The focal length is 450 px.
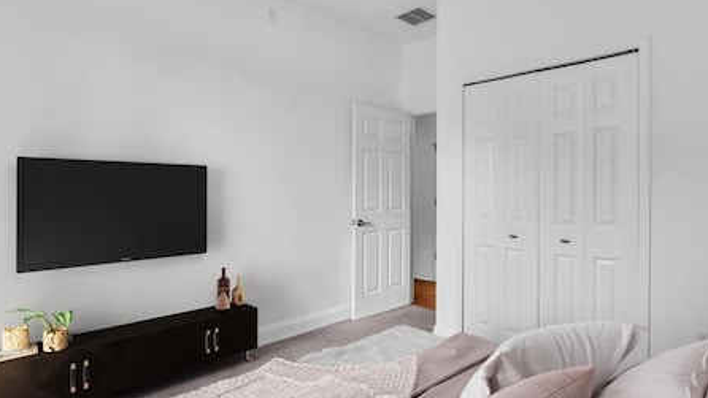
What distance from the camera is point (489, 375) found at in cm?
123

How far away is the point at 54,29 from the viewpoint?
9.53 ft

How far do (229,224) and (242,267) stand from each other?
37 centimetres

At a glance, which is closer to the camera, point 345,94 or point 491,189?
point 491,189

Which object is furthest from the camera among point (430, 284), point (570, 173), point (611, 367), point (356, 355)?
point (430, 284)

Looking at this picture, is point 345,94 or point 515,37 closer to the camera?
point 515,37

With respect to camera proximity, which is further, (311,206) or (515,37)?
(311,206)

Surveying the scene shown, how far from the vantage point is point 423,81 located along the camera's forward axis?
4.78 m

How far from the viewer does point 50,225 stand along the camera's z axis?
2767 millimetres

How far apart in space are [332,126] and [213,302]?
189 centimetres

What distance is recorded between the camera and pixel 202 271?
3.56m

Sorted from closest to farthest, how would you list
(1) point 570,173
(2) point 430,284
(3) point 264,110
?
(1) point 570,173 → (3) point 264,110 → (2) point 430,284

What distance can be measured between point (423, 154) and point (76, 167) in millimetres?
4402

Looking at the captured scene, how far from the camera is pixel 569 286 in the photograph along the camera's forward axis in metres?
2.97

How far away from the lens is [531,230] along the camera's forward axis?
319cm

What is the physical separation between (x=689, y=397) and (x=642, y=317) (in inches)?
75.3

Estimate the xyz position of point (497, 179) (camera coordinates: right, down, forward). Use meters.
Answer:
(1.11, -0.15, 3.39)

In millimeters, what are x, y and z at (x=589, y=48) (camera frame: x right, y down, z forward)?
(1564, -998, 2852)

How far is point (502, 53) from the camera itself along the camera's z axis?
3357 mm

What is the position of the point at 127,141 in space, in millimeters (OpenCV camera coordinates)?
(-1529, -392, 3182)

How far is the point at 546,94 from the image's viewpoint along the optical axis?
308 cm

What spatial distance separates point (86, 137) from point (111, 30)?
29.3 inches

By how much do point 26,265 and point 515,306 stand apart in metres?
3.14
